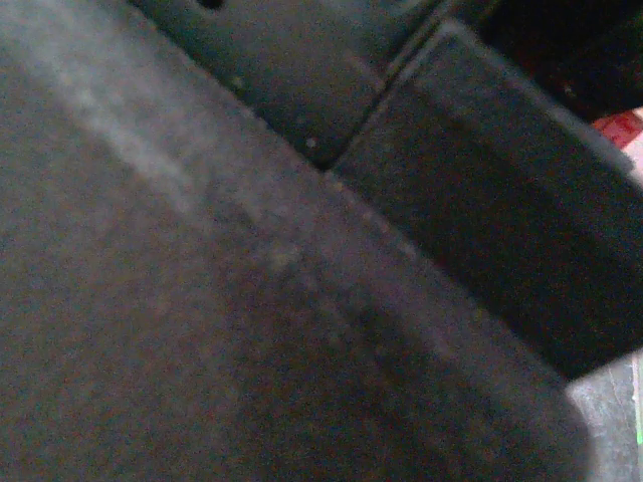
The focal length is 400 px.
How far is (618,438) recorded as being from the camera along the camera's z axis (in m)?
0.38
